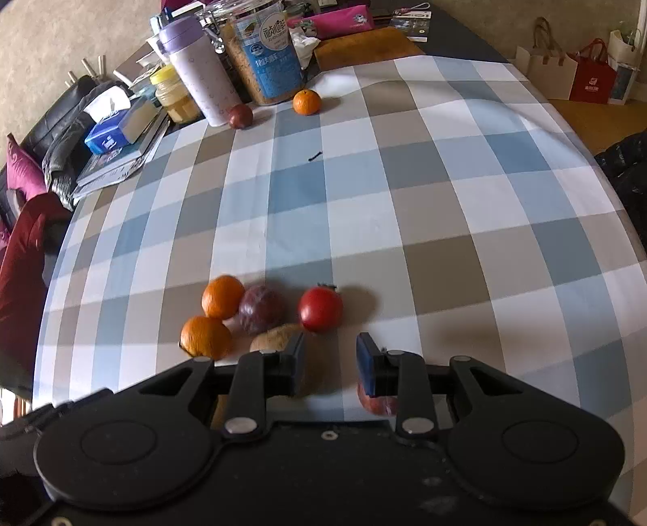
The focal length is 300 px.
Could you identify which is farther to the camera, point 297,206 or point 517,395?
point 297,206

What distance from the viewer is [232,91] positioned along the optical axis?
39.1 centimetres

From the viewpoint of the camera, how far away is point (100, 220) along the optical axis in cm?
40.7

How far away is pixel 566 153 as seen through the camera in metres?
0.258

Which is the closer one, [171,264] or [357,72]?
[171,264]

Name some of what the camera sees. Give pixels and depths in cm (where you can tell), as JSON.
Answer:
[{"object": "kiwi", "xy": [279, 338]}, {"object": "bottle", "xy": [198, 77], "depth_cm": 33.7}, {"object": "red fruit", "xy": [321, 308], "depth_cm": 22.0}, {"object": "small plum", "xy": [378, 402]}]

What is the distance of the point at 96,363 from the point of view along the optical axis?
0.279 metres

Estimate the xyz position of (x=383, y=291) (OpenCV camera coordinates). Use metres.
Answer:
(0.043, 0.021, 0.244)

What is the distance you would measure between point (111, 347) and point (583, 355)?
0.486m

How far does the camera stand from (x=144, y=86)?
54.2 centimetres

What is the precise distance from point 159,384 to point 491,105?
0.420 m

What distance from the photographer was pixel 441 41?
16.58 inches

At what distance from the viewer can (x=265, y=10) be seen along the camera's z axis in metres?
0.277

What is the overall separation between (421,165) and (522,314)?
179mm

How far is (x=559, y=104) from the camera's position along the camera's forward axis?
1.225m

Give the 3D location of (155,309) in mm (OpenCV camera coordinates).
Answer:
(-194, 49, 290)

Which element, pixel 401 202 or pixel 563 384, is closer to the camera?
pixel 563 384

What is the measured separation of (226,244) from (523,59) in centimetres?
182.4
